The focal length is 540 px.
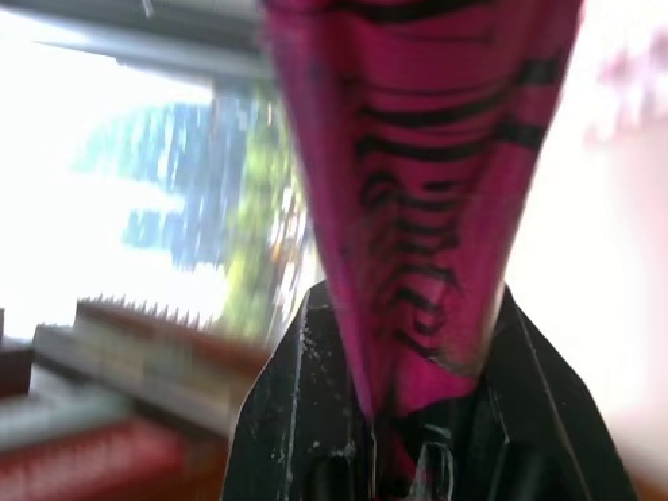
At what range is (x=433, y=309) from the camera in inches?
2.33

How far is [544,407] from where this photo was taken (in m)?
0.06

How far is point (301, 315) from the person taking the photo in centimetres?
7.2

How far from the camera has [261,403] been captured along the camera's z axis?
62mm

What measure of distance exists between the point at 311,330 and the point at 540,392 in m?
0.03

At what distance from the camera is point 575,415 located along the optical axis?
0.06 m

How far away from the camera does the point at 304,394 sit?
6.1 cm

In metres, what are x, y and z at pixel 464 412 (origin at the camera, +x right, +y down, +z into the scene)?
(0.016, 0.020, 0.064)

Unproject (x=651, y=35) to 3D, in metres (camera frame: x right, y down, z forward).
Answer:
(0.167, -0.113, 0.274)

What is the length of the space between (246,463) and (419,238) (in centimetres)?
3.1

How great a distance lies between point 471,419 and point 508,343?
0.01 m

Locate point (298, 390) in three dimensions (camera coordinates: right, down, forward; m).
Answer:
(-0.004, 0.016, 0.062)

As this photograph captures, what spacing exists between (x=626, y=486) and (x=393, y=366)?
0.03 meters

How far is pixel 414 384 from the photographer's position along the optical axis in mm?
63

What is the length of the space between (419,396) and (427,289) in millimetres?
14

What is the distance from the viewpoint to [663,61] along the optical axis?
0.28m

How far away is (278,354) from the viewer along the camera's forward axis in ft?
0.22
